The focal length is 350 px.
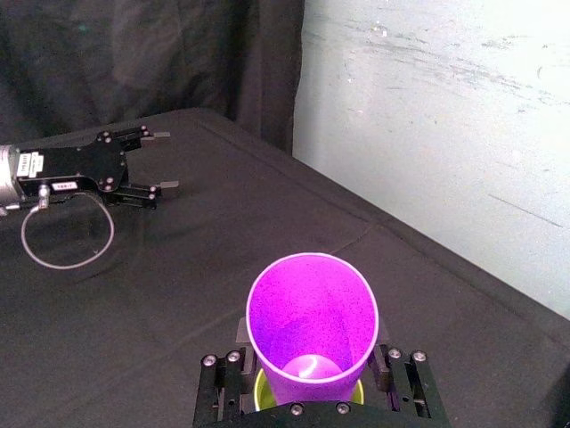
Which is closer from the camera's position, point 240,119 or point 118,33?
point 118,33

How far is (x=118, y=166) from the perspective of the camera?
36.4cm

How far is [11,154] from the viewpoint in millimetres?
332

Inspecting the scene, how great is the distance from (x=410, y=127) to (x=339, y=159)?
0.798 ft

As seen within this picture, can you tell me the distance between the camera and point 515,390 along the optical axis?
30.1 cm

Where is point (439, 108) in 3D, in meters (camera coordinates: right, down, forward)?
(0.287, -0.211, 0.663)

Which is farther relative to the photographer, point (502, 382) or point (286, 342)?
point (502, 382)

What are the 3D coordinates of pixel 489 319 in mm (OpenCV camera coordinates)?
(207, 103, 359)

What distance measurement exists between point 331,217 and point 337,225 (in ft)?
0.066

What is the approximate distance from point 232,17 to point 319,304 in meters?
0.762

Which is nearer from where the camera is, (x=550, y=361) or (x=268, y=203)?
(x=550, y=361)

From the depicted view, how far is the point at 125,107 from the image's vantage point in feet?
2.501

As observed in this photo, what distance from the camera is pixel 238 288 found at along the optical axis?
39.0 cm

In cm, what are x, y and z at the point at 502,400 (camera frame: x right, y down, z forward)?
(18.1, 15.3, 29.3)

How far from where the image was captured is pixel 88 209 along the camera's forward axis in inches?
19.79

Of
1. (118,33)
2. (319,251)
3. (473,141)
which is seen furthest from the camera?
(118,33)

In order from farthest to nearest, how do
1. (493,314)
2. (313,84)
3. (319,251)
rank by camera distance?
(313,84) → (319,251) → (493,314)

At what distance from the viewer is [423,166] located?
73.7 centimetres

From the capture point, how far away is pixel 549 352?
329 millimetres

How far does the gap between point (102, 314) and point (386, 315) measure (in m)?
0.293

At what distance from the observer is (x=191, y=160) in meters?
0.633

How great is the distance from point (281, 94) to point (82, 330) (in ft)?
2.193

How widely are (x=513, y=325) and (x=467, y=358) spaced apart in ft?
0.237
